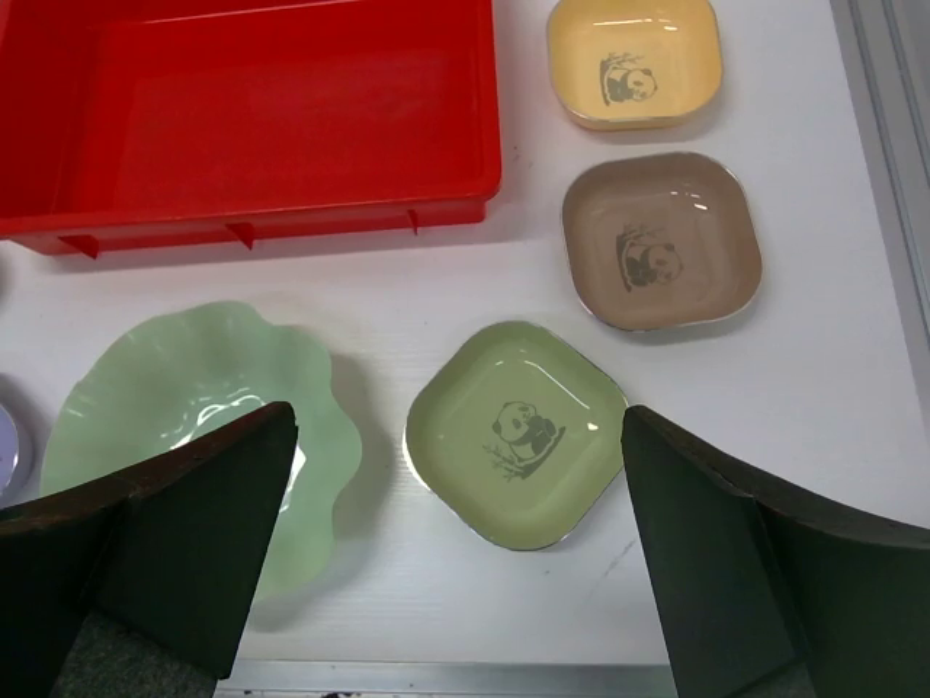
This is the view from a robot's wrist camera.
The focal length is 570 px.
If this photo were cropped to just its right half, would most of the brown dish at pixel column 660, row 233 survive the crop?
Yes.
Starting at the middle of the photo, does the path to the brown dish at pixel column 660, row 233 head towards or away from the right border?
Towards.
